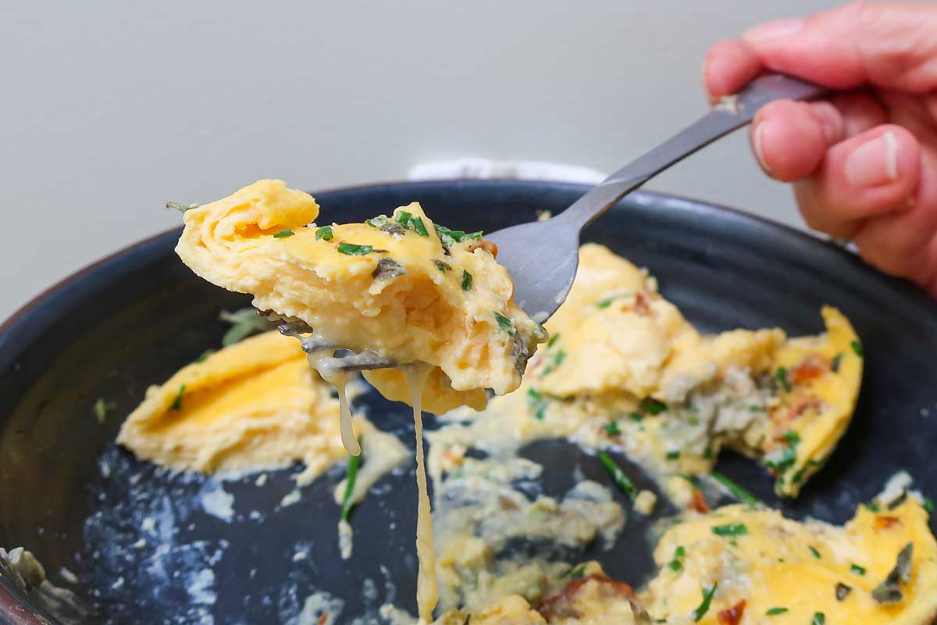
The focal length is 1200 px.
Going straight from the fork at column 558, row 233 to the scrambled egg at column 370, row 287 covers 0.072 m.
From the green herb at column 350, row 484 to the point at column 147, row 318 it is 0.084 m.
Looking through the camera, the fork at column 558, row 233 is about 0.307 m away.
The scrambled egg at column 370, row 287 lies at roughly 0.252 m from the camera.
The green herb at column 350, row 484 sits 0.337 m from the camera.
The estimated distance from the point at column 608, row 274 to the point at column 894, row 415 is 0.096 m.
